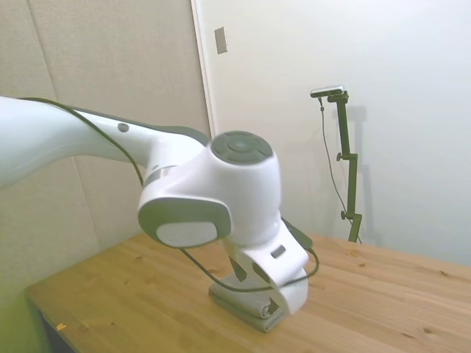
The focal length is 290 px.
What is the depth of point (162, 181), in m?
0.34
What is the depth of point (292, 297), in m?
0.38
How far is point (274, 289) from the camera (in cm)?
42.2
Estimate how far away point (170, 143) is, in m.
0.39
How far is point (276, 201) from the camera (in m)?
0.33
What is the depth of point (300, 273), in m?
0.38
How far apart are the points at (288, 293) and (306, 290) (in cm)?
3.4
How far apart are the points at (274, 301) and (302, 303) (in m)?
0.08
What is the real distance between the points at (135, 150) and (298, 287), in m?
0.29
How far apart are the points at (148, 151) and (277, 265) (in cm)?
23.5
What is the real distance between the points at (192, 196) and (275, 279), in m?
0.16
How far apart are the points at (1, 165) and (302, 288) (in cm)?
37.4
